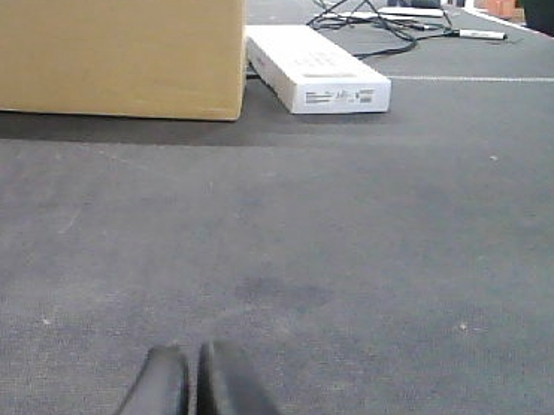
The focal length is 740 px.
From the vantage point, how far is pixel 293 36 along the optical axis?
1.392m

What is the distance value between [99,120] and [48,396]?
2.031ft

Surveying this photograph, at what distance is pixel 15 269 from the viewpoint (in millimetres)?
551

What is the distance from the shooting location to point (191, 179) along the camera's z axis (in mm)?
766

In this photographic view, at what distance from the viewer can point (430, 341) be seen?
487 millimetres

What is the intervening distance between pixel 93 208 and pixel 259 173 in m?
0.193

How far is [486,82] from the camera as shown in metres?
1.282

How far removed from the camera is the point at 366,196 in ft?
2.442

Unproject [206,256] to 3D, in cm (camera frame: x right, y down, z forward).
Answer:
(-5.7, 3.9, 59.4)

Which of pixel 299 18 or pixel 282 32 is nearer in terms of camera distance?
pixel 282 32

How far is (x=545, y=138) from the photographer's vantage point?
97.5cm

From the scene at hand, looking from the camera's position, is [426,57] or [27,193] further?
[426,57]

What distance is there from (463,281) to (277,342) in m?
0.172

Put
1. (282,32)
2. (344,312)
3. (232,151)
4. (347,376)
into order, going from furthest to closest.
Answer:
(282,32)
(232,151)
(344,312)
(347,376)

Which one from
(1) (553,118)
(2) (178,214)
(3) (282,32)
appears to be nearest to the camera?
(2) (178,214)

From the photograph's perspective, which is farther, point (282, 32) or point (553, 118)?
point (282, 32)

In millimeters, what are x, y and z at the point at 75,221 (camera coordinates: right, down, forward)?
(-180, 13, 645)

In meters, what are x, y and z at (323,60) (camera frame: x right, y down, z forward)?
(0.072, -0.232, 1.181)

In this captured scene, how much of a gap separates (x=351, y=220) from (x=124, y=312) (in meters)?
0.257

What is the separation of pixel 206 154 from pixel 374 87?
31.3 centimetres

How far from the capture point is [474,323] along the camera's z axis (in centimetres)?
51.4

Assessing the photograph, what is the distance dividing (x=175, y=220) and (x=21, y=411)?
291mm

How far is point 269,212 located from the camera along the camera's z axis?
27.08 inches
